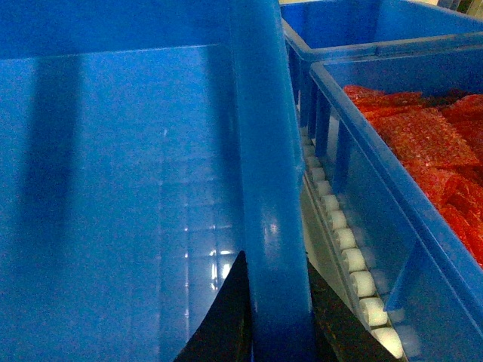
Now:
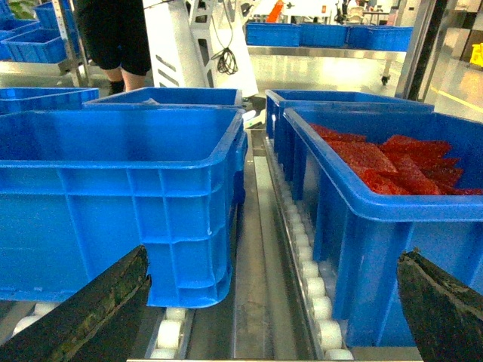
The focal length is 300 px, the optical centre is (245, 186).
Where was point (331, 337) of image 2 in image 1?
out of view
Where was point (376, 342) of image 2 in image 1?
out of view
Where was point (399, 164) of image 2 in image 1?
[476, 141]
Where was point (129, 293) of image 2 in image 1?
on the gripper
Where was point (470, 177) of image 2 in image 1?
out of view
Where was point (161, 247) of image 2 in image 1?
out of view
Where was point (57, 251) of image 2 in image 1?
out of view
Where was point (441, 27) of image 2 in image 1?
out of view
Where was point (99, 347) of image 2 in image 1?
on the gripper
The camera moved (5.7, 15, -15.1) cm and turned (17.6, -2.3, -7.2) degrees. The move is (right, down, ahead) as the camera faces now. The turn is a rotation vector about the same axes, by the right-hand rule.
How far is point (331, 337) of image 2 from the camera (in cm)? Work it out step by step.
Match in image 1: out of view, so can't triangulate
Depth: about 29.4 cm
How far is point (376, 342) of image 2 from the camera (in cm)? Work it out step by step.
Match in image 1: out of view, so can't triangulate
Depth: about 28.5 cm
